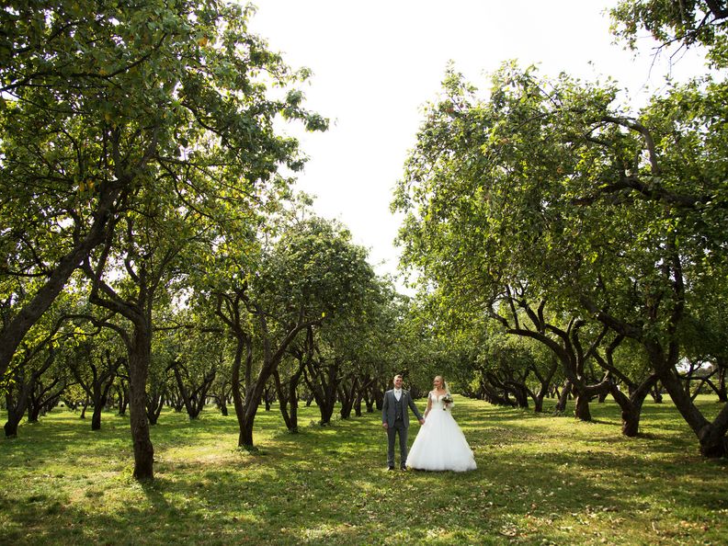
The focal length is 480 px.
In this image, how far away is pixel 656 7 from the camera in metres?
11.1

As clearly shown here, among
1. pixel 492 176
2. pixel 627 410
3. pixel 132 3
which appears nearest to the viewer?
pixel 132 3

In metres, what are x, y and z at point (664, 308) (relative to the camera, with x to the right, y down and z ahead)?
(9.19, 1.09, 14.86)

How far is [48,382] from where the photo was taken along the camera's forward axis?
50125 mm

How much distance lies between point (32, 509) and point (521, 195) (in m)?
12.2

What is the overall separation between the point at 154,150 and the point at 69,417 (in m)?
50.5

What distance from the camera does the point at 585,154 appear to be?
11.1 m

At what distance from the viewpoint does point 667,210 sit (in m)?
9.60

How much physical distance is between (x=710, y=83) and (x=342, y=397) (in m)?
40.4

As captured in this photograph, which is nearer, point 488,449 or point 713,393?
point 488,449

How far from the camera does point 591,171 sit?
36.8 feet

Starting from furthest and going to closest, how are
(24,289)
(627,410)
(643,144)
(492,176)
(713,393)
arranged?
(713,393), (627,410), (24,289), (643,144), (492,176)

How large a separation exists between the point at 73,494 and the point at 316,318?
10344 millimetres

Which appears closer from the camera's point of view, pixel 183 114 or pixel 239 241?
pixel 183 114

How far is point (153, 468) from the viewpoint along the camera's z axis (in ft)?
50.9

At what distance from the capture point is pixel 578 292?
14.0 meters

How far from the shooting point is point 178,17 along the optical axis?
7897mm

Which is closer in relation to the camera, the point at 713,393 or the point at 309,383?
the point at 309,383

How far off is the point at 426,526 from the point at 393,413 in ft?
18.2

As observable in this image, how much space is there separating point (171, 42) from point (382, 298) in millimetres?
14901

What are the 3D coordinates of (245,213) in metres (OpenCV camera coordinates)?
(-3.15, -1.58, 12.92)

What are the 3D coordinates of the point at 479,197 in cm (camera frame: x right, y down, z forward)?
(270, -177, 1133)

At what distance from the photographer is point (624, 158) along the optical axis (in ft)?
39.0
